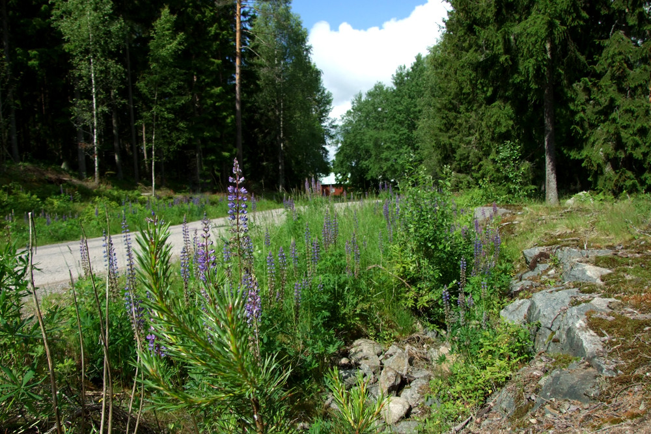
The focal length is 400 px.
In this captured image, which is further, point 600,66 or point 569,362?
point 600,66

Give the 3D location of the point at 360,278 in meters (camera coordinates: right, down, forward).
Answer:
(0.43, 0.77, 4.95)

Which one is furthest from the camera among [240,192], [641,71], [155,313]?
[641,71]

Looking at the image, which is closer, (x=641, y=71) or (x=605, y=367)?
(x=605, y=367)

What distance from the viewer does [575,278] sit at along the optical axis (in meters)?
4.25

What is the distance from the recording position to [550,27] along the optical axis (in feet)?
34.3

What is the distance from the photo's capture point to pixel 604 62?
36.2ft

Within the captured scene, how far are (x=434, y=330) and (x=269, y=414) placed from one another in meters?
4.09

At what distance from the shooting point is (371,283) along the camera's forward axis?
514 centimetres

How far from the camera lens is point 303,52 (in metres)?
30.8

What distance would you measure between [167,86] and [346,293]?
20.2 meters

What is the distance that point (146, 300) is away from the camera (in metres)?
0.87

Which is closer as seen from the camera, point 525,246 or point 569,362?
point 569,362

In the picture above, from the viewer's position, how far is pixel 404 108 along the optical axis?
1423 inches

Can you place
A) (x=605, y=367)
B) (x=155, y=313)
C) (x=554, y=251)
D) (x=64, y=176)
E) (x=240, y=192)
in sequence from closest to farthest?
1. (x=155, y=313)
2. (x=240, y=192)
3. (x=605, y=367)
4. (x=554, y=251)
5. (x=64, y=176)

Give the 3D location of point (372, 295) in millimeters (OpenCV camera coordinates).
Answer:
(577, 969, 4926)

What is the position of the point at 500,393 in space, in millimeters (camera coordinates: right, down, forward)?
(1463, 1477, 3312)

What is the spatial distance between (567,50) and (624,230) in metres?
8.37

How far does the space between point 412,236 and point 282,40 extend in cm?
2870

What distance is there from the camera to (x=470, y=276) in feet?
16.7

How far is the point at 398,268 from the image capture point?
5.23 m

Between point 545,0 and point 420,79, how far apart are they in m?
27.3

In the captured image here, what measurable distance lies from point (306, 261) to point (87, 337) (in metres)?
2.49
